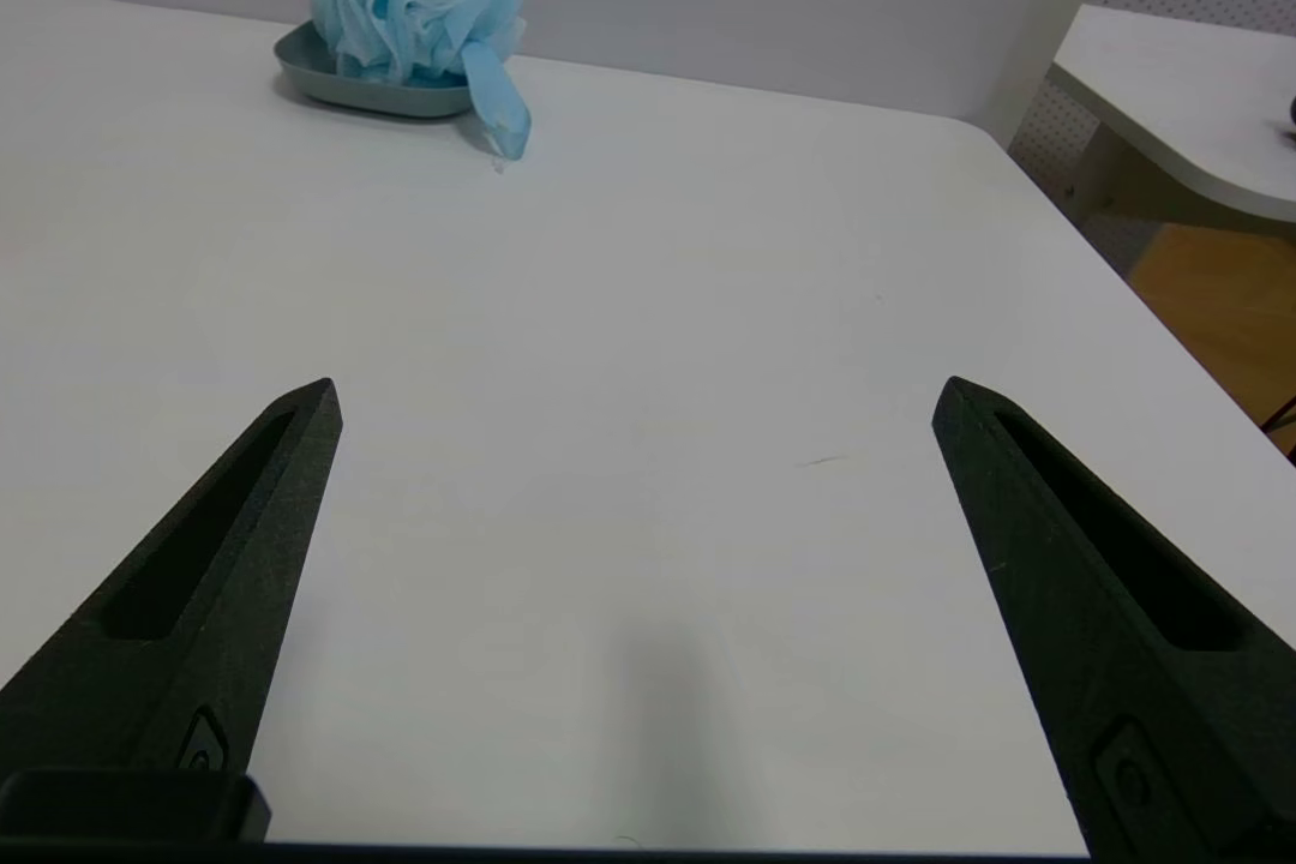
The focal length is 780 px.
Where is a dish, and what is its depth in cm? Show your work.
Pixel: (335, 88)
Edge pixels: (275, 46), (452, 117)
Size in pixels = √((452 − 275)² + (117 − 46)²) = 191 px
Real size ≈ 11.6 cm
Distance = focal length × real size / size in pixels = 780 × 11.6 / 191 = 47.4 cm
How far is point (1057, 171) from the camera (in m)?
0.86
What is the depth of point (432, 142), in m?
0.45
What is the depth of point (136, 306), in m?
0.30
